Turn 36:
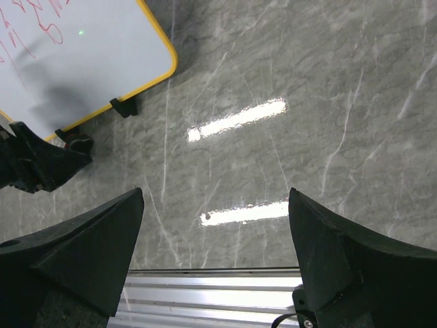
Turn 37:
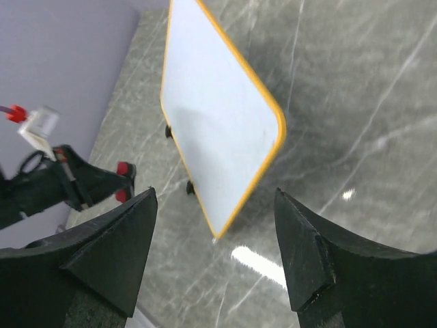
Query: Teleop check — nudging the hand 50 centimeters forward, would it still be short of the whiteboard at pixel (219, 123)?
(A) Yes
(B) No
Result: B
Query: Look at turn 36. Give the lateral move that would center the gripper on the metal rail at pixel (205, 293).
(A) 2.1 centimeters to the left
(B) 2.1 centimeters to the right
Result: A
